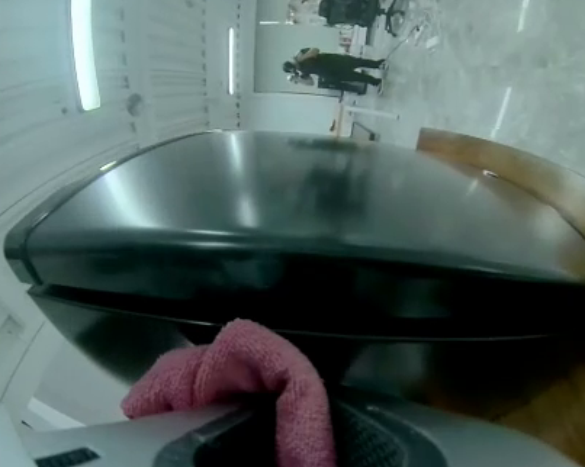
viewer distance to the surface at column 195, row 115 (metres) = 3.36
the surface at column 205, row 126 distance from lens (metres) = 3.81
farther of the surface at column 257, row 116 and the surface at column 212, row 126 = surface at column 257, row 116
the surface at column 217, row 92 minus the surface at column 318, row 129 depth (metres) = -1.43
